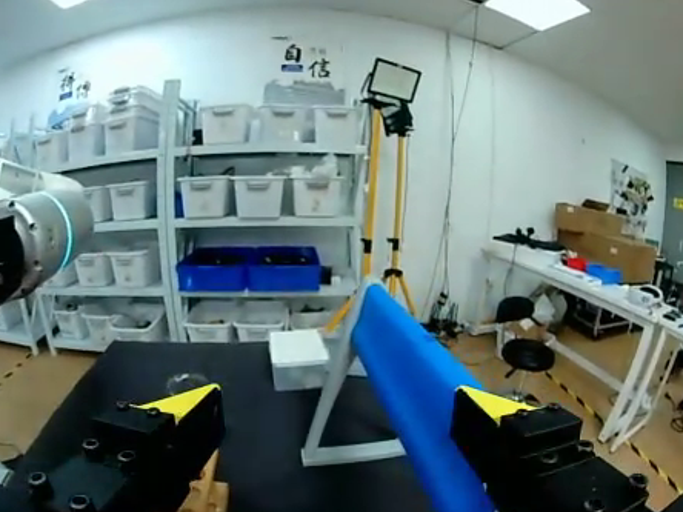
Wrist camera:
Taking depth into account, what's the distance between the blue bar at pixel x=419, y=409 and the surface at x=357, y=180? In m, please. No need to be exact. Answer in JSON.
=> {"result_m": 2.1}
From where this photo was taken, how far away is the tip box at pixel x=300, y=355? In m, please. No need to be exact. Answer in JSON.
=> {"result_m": 0.6}
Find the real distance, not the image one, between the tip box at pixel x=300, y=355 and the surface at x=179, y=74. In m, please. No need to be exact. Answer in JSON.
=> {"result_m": 2.4}
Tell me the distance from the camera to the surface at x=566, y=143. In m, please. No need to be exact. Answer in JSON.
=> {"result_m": 2.7}
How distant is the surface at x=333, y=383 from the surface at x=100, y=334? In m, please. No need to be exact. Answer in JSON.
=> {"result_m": 2.2}
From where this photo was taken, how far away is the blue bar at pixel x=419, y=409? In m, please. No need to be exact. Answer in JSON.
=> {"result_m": 0.2}
